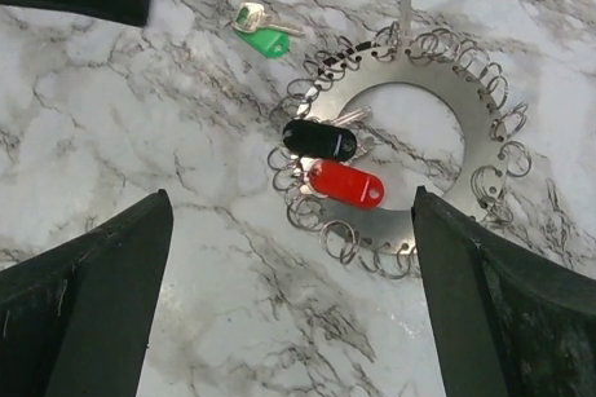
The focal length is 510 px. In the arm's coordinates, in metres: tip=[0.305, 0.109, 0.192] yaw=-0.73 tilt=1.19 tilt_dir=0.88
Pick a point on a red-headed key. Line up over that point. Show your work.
Red-headed key: at (336, 180)
Where the gripper would land: (329, 258)
Offset right in the image ≈ 0.006 m
Offset up in the image ≈ 0.047 m
Image right, in the arm's axes = (cos(yaw), sin(yaw)) = (cos(-0.73), sin(-0.73)) = (0.745, -0.667)
Image up, in the arm's axes = (-sin(yaw), cos(yaw)) = (0.667, 0.745)
Move = offset right × image right + offset up × image up = 0.006 × (0.745, -0.667) + 0.047 × (0.667, 0.745) = (0.036, 0.031) m
New position = tip + move = (0.305, 0.109) + (0.036, 0.031) = (0.341, 0.140) m
Length of the move = √(0.036² + 0.031²) = 0.048 m
Lined up before moving (within 0.02 m)? 0.048 ≥ 0.02, so no
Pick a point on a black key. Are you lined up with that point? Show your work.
Black key: at (313, 140)
Where the gripper would land: (329, 258)
Offset right in the image ≈ -0.007 m
Offset up in the image ≈ 0.073 m
Image right, in the arm's axes = (cos(yaw), sin(yaw)) = (cos(-0.73), sin(-0.73)) = (0.745, -0.667)
Image up, in the arm's axes = (-sin(yaw), cos(yaw)) = (0.667, 0.745)
Move = offset right × image right + offset up × image up = -0.007 × (0.745, -0.667) + 0.073 × (0.667, 0.745) = (0.043, 0.059) m
New position = tip + move = (0.305, 0.109) + (0.043, 0.059) = (0.348, 0.168) m
Length of the move = √(0.043² + 0.059²) = 0.073 m
Lined up (within 0.02 m)? 0.073 ≥ 0.02, so no
